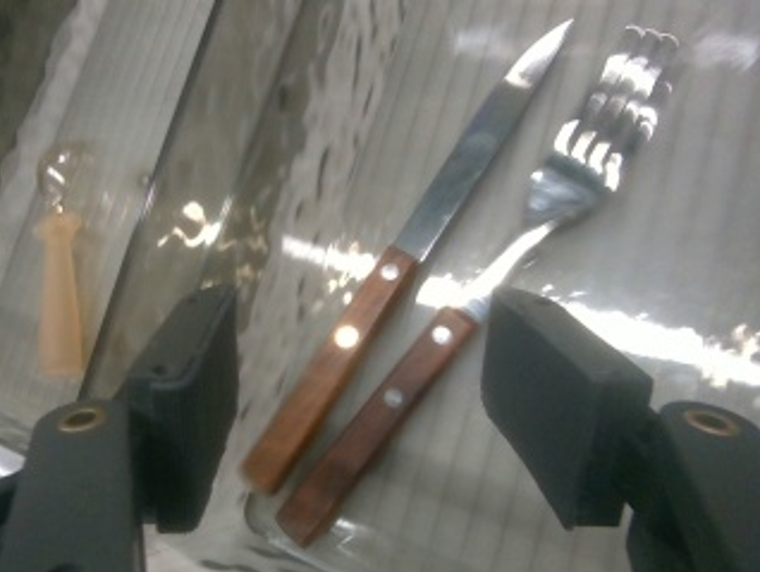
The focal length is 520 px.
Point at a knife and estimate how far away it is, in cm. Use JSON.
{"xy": [287, 434], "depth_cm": 18.8}
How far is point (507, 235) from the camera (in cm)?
19.1
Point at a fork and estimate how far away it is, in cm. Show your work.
Pixel: (577, 178)
Opposite edges: (307, 544), (672, 38)
Size in pixels = √((672 − 307)² + (544 − 38)²) = 624 px
Real size ≈ 22.5 cm
Distance = focal length × real size ÷ size in pixels = 520 × 22.5 ÷ 624 = 18.8 cm
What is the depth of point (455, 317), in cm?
18.3
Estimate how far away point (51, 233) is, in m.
0.251
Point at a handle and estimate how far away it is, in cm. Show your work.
Pixel: (307, 515)
Opposite edges: (290, 535), (465, 316)
Size in pixels = √((465 − 290)² + (535 − 316)²) = 280 px
Real size ≈ 9.9 cm
Distance = focal length × real size ÷ size in pixels = 520 × 9.9 ÷ 280 = 18.4 cm
